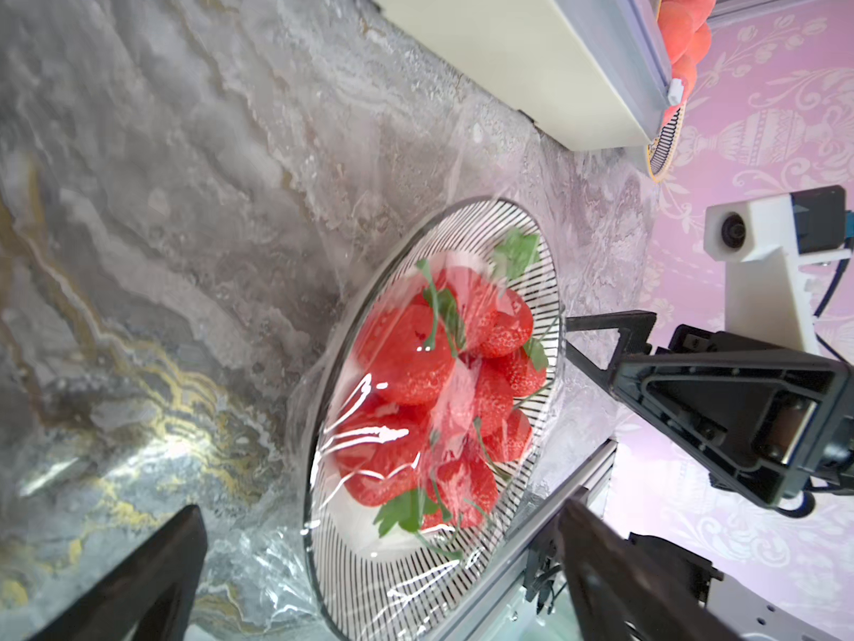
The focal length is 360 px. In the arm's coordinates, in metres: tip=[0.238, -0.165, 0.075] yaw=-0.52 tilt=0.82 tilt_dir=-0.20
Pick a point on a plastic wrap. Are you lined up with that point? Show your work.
Plastic wrap: pixel (424, 435)
Where the gripper would land if it went straight down: (264, 424)
Error right in the picture ~ 0.048 m
Error up in the picture ~ -0.007 m
Picture right, in the arm's axes = (cos(yaw), sin(yaw)) = (cos(-0.52), sin(-0.52)) = (0.868, -0.497)
Picture up, in the arm's axes = (-sin(yaw), cos(yaw)) = (0.497, 0.868)
Move = error right * picture right + error up * picture up = 0.048 * (0.868, -0.497) + (-0.007) * (0.497, 0.868) = (0.038, -0.030) m
New position = tip + move = (0.238, -0.165) + (0.038, -0.030) = (0.276, -0.195) m
Length of the move = sqrt(0.038**2 + (-0.030)**2) = 0.048 m
Lined up (within 0.02 m)? 0.048 >= 0.02, so no
